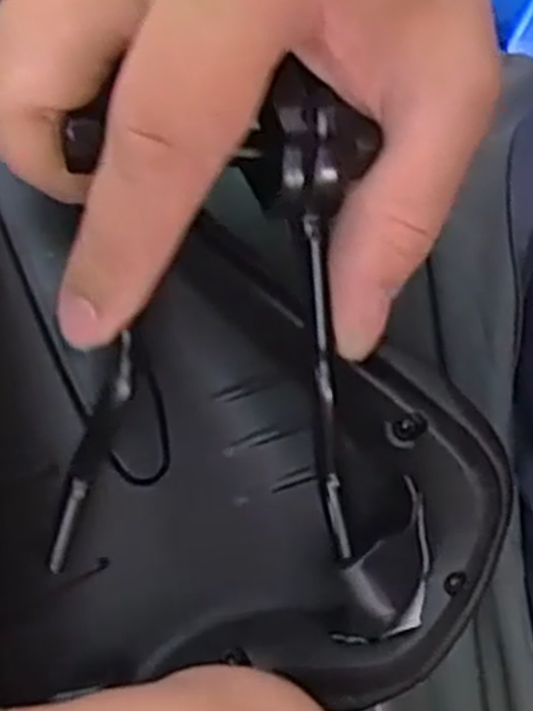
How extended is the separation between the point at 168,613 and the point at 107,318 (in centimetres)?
9.1

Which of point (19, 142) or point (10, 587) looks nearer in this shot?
point (19, 142)

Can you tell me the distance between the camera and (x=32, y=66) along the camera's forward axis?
19.1 centimetres

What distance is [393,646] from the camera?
25.4cm

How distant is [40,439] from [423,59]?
130mm

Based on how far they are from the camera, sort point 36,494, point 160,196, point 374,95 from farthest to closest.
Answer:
point 36,494
point 374,95
point 160,196

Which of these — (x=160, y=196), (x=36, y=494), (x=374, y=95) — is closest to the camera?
(x=160, y=196)

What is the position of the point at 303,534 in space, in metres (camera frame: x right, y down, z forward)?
(0.010, 0.049, 0.259)

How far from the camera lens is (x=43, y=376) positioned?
24.7 centimetres

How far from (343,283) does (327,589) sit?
3.52 inches

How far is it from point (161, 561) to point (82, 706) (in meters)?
0.053

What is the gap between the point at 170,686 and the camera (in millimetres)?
215

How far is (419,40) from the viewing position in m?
0.210

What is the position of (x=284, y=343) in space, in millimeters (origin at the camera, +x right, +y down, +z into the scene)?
(4, -3, 246)

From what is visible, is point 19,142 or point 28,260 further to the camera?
point 28,260

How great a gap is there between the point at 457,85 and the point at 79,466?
0.121m

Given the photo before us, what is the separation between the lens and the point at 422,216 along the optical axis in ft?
0.704

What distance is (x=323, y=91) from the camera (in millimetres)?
214

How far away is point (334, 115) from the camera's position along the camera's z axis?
21.6 cm

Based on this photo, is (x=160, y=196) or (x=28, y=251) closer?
(x=160, y=196)

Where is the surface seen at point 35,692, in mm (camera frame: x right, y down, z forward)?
(-58, 84, 233)

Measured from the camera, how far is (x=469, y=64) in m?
0.213

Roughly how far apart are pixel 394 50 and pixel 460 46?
15mm
